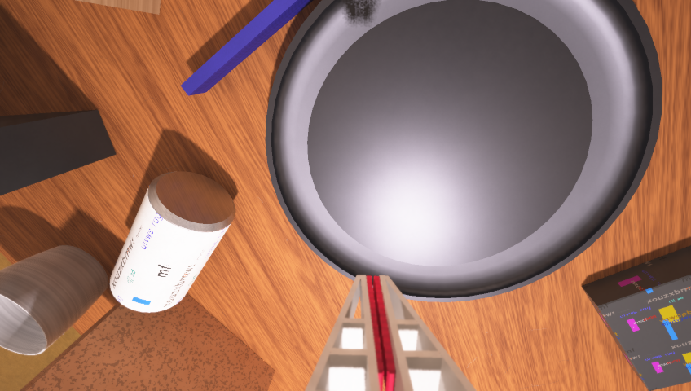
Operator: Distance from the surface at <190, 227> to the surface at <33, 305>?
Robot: 19.6 cm
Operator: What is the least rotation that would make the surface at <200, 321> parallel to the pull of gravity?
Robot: 0 deg
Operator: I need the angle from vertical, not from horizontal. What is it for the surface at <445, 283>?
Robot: 67 deg
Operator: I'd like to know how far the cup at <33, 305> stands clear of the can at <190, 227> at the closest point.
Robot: 7.2 cm
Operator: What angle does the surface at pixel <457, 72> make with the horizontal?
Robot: 0 deg
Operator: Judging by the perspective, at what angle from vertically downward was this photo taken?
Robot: 27 deg
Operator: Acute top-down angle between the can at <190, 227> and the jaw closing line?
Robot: 55 deg
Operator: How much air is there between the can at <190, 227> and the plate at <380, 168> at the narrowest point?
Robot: 4.1 cm
